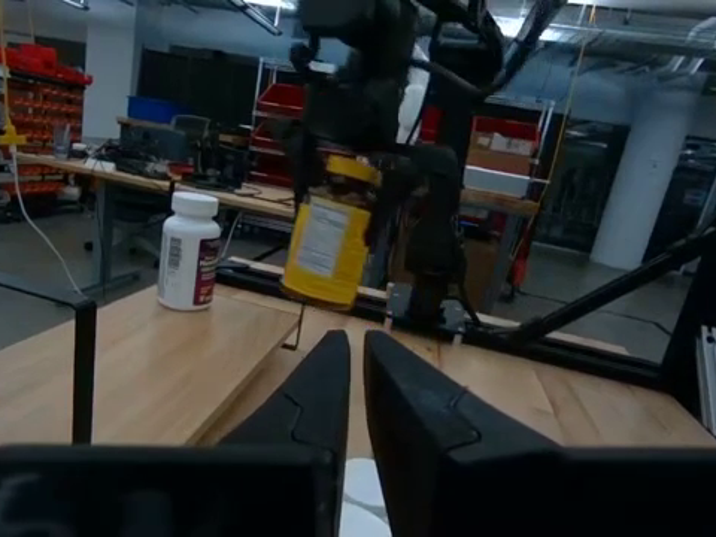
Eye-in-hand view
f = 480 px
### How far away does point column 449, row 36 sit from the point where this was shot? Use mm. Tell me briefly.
The depth of point column 449, row 36 is 629 mm.

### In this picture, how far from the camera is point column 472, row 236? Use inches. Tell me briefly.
The distance between the lens and point column 472, row 236 is 115.1 in.

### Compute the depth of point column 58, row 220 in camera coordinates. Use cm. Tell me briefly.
Along the camera's viewing axis, point column 58, row 220 is 411.8 cm out.

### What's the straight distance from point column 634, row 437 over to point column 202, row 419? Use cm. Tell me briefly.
The straight-line distance between point column 634, row 437 and point column 202, row 419 is 49.3 cm.

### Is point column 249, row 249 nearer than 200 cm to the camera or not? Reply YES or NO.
NO

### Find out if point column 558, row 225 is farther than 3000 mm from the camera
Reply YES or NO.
YES

